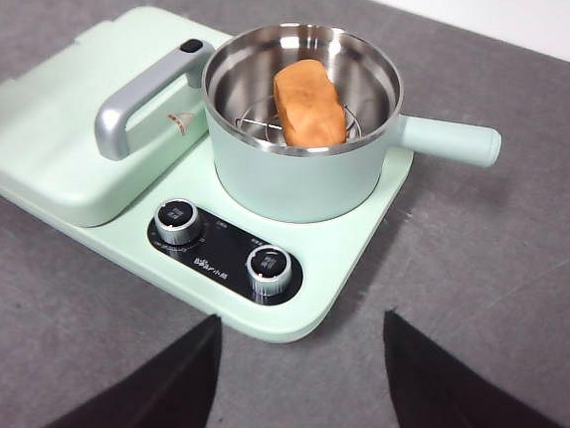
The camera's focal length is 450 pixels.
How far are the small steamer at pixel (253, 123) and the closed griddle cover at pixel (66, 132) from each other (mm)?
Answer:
156 millimetres
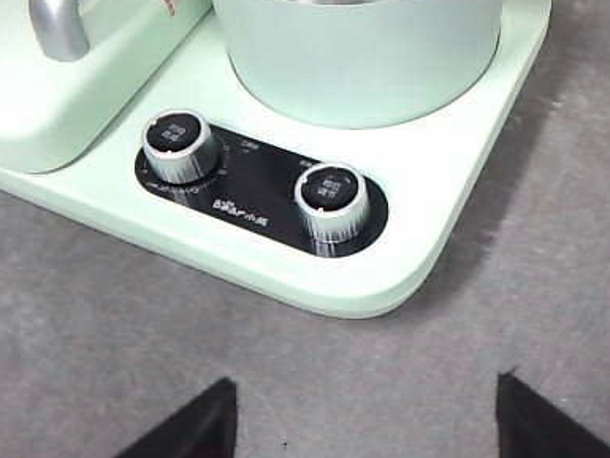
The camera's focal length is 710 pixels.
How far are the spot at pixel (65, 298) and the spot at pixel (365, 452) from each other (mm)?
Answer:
183 millimetres
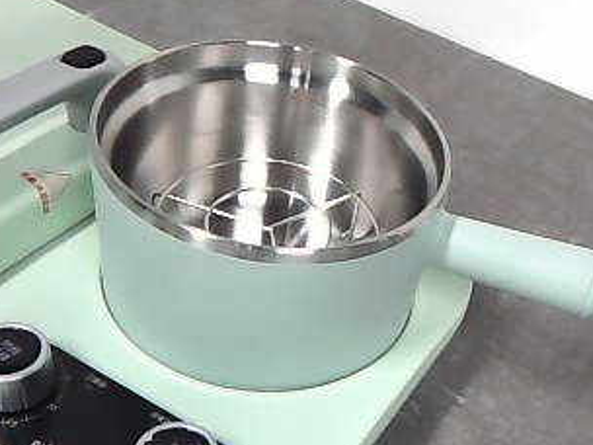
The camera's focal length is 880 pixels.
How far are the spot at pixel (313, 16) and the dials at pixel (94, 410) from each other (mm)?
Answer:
500 millimetres
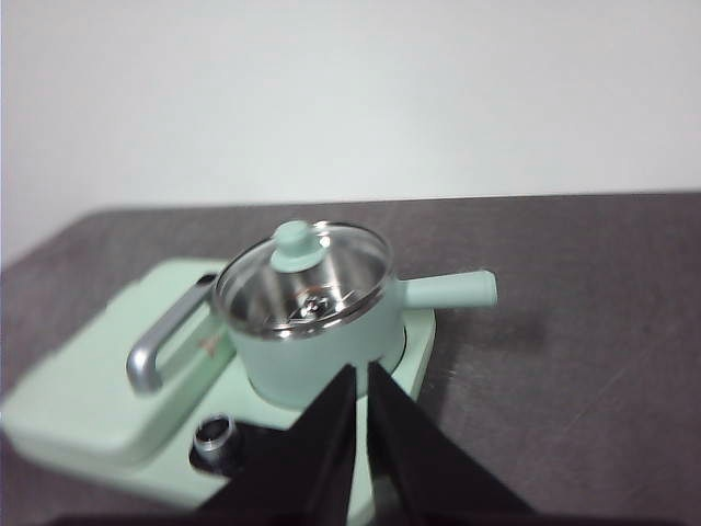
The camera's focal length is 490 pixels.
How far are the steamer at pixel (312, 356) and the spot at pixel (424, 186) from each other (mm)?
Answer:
497 millimetres
